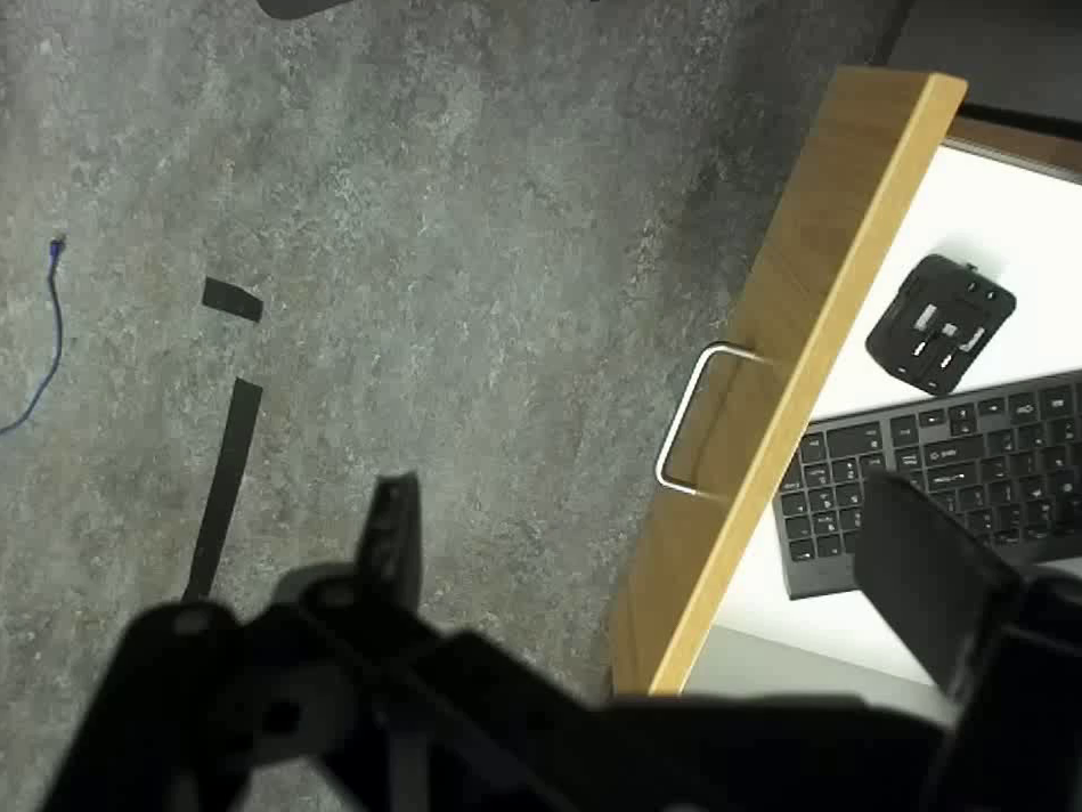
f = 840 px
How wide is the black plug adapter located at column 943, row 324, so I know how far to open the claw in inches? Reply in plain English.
I'd say 2.3 inches.
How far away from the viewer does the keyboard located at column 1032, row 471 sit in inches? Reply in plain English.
The depth is 22.0 inches.
